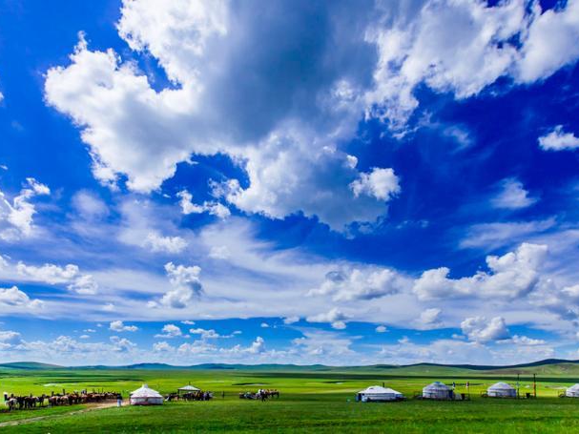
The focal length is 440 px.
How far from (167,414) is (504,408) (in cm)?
5025

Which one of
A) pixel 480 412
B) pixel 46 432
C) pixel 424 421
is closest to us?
pixel 46 432

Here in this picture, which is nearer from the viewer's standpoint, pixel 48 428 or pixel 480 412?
pixel 48 428

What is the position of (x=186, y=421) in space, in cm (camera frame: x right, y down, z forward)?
(-1192, 2364, 5067)

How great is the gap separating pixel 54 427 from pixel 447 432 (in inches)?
1527

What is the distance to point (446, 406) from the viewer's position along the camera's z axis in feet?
236

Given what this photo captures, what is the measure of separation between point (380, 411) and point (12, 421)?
46.8 m

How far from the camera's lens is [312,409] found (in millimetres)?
65448

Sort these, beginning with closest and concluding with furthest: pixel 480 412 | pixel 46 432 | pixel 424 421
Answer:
pixel 46 432 → pixel 424 421 → pixel 480 412

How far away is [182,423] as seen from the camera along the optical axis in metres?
48.9

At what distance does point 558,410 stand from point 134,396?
6808 cm

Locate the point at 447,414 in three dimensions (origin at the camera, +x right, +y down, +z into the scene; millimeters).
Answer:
(20815, 26029, 58031)

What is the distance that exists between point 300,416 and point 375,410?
578 inches

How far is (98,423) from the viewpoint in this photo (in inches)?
1873

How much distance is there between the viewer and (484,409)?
65.8 m

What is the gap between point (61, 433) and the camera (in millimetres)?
40211

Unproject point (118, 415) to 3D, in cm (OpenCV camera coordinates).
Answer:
(-2235, 2601, 5729)

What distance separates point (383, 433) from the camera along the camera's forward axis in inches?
1606

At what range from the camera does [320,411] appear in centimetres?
6205

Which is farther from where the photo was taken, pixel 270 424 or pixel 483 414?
pixel 483 414

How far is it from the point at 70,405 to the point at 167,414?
27.3 meters

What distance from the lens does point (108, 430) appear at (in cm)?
4259
